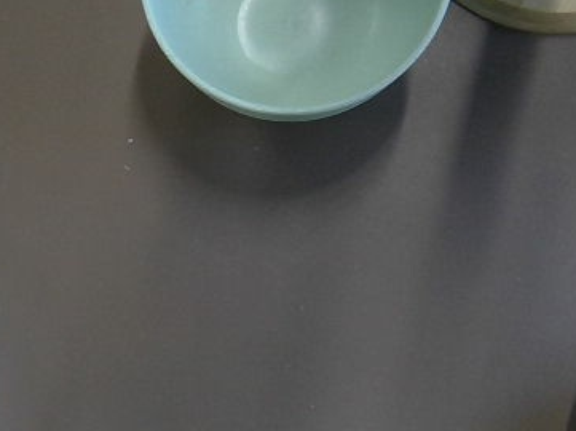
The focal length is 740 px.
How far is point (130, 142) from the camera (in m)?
0.37
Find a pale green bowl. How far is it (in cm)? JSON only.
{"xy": [289, 10], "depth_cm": 36.6}
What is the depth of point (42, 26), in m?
0.39
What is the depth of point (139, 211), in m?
0.37
